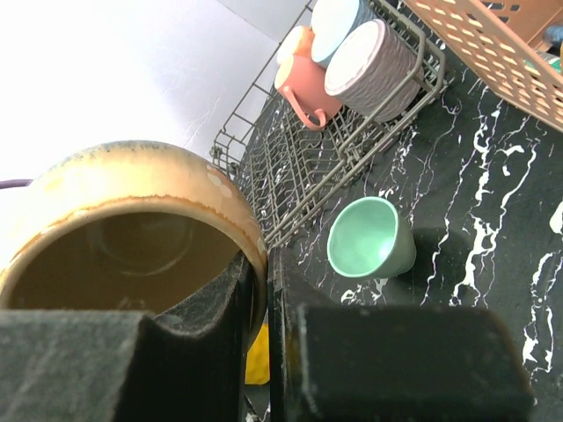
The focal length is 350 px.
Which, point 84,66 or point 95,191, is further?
point 84,66

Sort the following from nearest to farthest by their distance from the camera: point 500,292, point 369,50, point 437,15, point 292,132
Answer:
point 437,15 → point 500,292 → point 369,50 → point 292,132

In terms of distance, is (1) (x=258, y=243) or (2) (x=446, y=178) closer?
(1) (x=258, y=243)

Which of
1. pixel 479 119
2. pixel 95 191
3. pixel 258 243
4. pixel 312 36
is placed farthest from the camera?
pixel 312 36

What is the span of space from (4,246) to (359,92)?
1.269ft

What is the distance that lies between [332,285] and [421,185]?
0.545 ft

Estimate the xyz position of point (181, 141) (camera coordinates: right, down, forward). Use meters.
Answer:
(-0.259, -0.187, 0.891)

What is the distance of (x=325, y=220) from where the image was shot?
0.51m

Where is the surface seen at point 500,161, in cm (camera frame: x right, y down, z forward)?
(20.1, -4.9, 31.5)

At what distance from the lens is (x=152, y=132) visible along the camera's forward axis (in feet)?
2.82

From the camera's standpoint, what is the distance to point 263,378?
469 millimetres

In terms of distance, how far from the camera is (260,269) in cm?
12.5

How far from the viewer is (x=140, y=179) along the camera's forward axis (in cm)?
10.6

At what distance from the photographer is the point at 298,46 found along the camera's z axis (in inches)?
23.62

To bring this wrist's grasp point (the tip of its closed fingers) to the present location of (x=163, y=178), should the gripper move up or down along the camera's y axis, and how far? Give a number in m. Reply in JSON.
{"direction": "up", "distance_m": 0.028}

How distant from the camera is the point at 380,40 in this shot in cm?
38.3

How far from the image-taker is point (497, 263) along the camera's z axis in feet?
0.94

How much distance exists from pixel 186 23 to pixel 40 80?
0.36 m

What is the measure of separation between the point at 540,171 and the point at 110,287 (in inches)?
12.86

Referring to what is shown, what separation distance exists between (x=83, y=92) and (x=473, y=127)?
0.81 metres

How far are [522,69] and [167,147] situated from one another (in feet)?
0.75

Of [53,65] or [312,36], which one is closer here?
[312,36]

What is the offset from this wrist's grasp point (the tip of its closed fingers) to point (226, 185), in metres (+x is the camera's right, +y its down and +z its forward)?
(-0.012, -0.027, -0.022)

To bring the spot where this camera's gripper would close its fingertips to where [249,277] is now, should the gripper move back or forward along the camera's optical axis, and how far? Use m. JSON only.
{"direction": "back", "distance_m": 0.030}

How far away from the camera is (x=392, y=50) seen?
391 millimetres

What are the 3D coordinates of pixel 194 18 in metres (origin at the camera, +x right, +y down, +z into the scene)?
(-0.218, -0.491, 0.857)

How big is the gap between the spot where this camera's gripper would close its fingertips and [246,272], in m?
0.03
